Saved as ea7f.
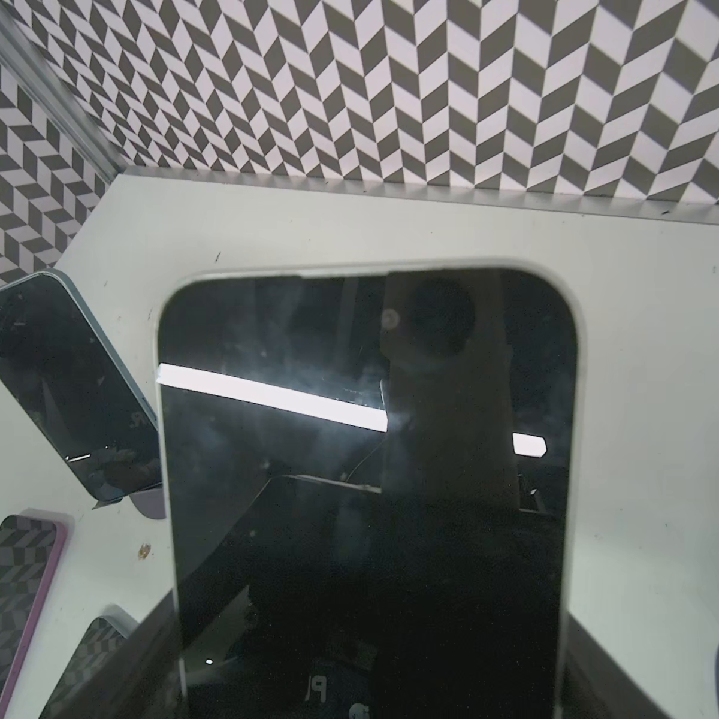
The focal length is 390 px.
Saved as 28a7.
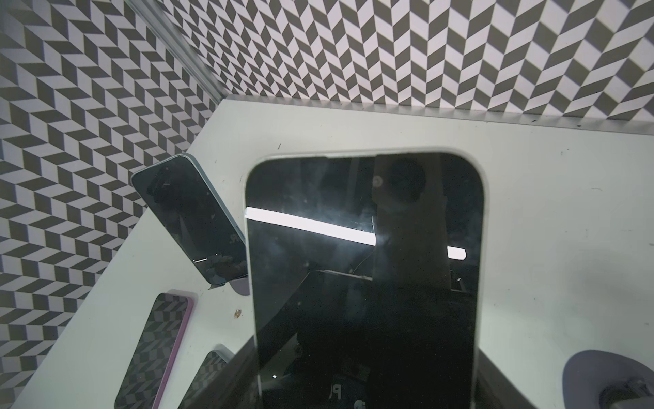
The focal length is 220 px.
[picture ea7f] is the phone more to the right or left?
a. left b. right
a
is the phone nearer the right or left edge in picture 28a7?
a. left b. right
a
